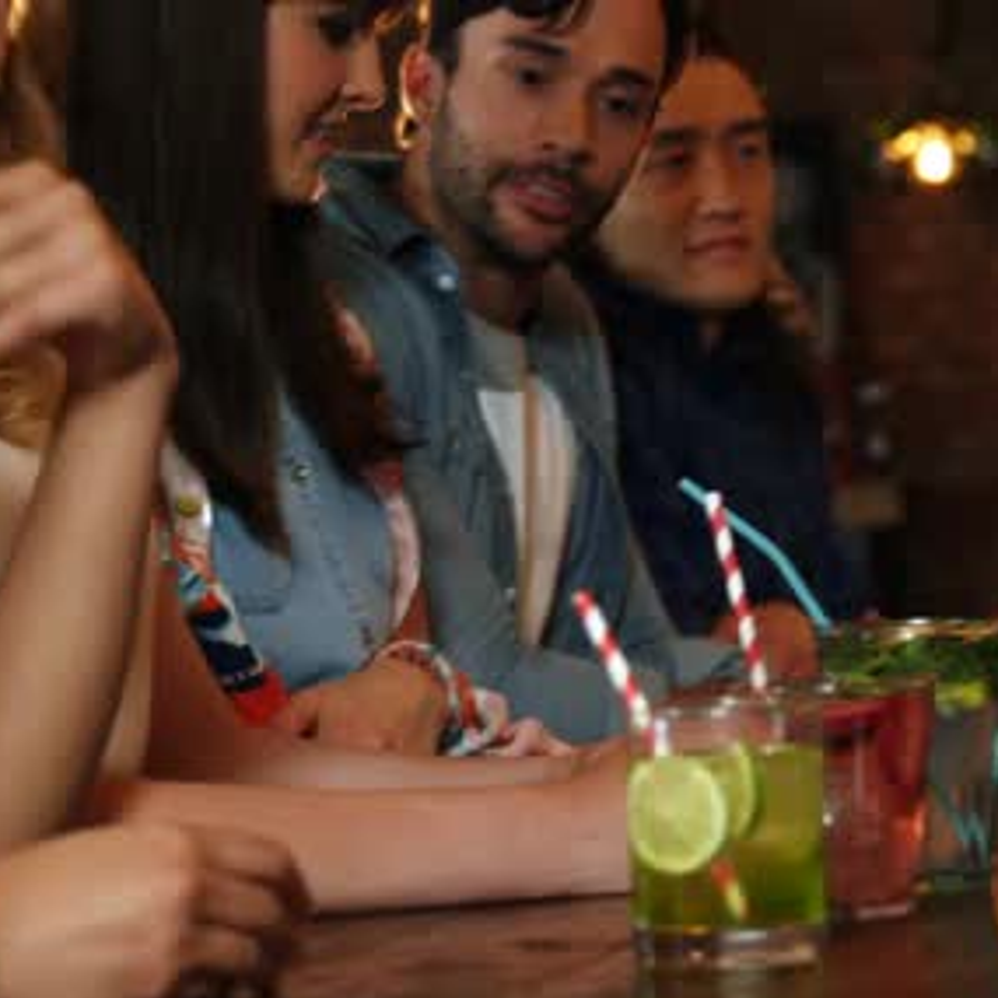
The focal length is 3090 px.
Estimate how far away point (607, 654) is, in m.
1.18
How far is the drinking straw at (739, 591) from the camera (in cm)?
133.9
